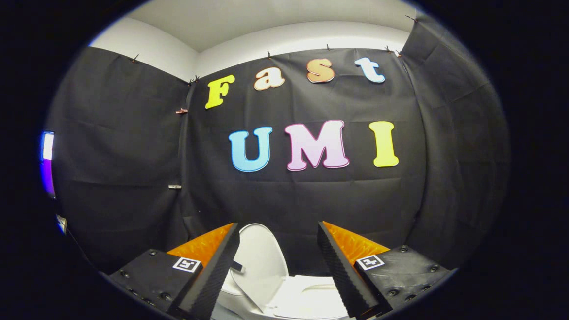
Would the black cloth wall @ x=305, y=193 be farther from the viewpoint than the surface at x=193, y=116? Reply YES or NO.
NO

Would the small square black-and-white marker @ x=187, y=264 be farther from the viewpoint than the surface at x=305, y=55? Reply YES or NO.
NO

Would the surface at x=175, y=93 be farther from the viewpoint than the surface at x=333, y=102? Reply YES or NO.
YES

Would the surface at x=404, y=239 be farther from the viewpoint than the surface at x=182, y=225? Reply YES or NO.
NO

